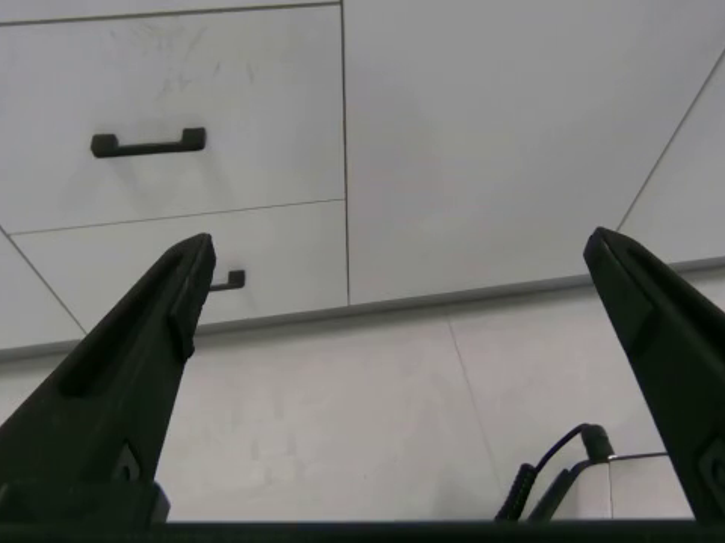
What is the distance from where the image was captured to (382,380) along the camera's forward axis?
77.4cm

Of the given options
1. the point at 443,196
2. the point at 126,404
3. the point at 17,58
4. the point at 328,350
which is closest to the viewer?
the point at 126,404

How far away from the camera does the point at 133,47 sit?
1.354 ft

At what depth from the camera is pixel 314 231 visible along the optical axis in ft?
1.976

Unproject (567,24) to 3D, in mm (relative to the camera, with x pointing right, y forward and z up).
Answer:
(186, 448, 225)

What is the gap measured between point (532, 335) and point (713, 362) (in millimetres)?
783

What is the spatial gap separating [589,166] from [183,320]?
589 millimetres

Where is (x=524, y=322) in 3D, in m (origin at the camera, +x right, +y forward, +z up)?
(0.277, 0.843, -0.086)

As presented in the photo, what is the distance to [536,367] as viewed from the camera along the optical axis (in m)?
0.791

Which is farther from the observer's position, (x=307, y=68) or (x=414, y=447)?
(x=414, y=447)

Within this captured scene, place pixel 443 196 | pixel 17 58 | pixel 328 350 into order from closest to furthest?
1. pixel 17 58
2. pixel 443 196
3. pixel 328 350

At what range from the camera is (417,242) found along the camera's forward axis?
64.4 cm

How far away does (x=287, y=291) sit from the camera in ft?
2.247

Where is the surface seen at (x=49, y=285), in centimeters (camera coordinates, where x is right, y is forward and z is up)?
(-39.2, 61.7, -1.8)

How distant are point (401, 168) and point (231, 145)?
18.0 centimetres

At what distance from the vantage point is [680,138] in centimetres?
56.7

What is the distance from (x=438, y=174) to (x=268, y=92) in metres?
0.210

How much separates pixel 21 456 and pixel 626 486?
784mm

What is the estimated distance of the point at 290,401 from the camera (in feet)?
2.464

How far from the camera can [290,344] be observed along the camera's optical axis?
2.665 feet

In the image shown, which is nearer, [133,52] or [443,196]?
[133,52]

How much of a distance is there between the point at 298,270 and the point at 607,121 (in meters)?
0.407

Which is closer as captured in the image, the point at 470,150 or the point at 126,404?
the point at 126,404
